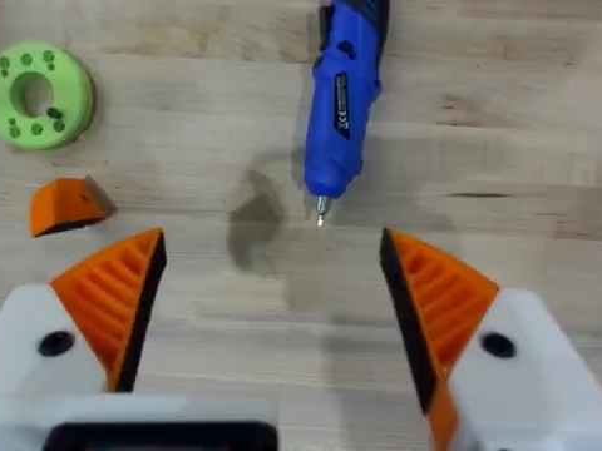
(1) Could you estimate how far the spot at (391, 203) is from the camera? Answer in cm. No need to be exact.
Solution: ~41 centimeters.
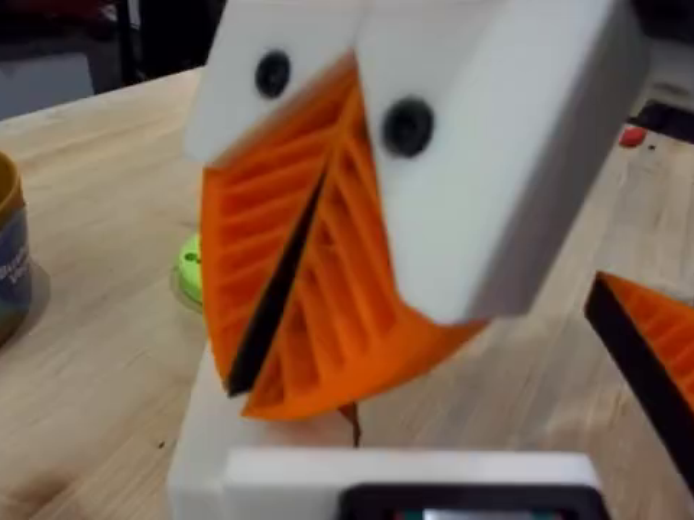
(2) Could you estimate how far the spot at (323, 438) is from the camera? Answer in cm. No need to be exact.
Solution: ~12 centimeters.
